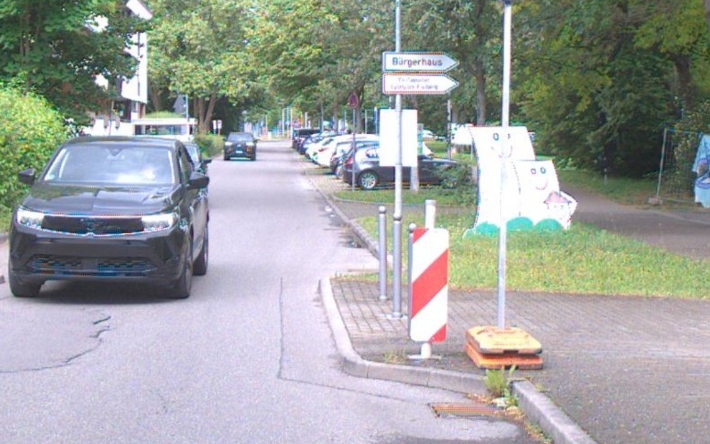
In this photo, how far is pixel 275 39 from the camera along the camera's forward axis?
65728 millimetres

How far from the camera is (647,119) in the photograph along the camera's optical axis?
47823 millimetres

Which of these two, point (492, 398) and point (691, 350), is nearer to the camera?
point (492, 398)

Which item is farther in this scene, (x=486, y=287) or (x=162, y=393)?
(x=486, y=287)

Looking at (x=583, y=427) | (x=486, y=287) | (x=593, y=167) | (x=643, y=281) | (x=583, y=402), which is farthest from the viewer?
(x=593, y=167)

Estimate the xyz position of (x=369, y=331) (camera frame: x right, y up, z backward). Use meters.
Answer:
(0.12, -0.87, -12.13)

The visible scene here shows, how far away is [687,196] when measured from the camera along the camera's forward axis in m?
40.0

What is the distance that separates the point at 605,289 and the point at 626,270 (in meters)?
2.13

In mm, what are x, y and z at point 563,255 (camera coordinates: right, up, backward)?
(2843, -419, -19734)

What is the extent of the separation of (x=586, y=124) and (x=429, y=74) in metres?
23.9

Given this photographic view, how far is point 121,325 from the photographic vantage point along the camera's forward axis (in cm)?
1274

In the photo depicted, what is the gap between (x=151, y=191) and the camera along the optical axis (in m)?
15.0

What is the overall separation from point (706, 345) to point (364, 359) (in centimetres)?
304

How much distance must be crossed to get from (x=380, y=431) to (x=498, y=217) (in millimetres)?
15736

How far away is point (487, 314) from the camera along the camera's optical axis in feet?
44.3

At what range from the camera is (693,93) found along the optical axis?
43098mm

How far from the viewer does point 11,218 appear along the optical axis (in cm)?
2343

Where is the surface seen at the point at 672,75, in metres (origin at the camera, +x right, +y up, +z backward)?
(10.38, 4.58, -47.38)

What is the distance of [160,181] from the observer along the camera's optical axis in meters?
15.3

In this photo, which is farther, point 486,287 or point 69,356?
point 486,287

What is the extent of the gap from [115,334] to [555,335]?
369cm

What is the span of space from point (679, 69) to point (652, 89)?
4.43 m

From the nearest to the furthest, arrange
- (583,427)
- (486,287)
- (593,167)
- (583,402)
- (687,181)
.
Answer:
(583,427) → (583,402) → (486,287) → (687,181) → (593,167)
